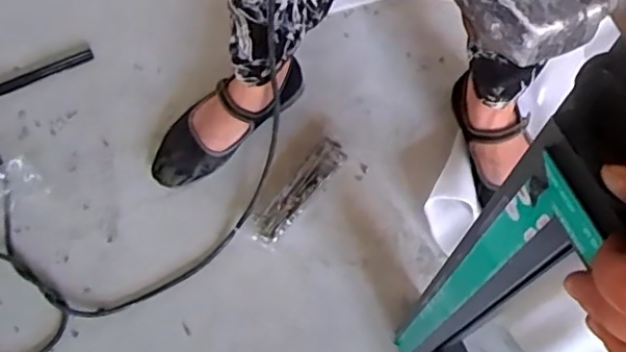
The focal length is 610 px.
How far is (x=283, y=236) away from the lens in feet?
2.661

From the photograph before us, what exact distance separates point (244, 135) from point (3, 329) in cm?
39.6

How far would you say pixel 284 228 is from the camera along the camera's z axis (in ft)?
2.671

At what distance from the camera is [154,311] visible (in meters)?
0.783

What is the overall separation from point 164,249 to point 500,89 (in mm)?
481

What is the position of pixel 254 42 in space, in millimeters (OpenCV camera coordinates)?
(-71, -162, 740)

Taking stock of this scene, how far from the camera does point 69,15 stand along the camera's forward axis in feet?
3.283

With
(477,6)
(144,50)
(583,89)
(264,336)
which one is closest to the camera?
(477,6)

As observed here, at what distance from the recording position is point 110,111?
91.1 centimetres

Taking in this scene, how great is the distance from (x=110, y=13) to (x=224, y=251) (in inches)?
18.48

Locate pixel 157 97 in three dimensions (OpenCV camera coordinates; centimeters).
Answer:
(-23.5, -11.9, 92.2)

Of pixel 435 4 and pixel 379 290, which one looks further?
pixel 435 4

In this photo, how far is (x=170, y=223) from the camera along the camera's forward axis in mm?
834

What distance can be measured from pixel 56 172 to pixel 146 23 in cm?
28.9

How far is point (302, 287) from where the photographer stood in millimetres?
791

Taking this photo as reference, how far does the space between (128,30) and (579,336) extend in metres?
0.794

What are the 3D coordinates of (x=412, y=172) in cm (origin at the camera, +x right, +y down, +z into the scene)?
(14.1, -0.5, 86.3)

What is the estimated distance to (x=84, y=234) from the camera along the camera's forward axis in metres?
0.828

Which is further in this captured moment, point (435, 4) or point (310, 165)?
point (435, 4)

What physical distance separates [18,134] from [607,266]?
0.882 meters

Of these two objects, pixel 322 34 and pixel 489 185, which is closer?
pixel 489 185

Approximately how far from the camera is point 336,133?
88.1cm

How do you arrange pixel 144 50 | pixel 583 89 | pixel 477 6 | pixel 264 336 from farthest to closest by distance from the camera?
pixel 144 50 > pixel 264 336 > pixel 583 89 > pixel 477 6
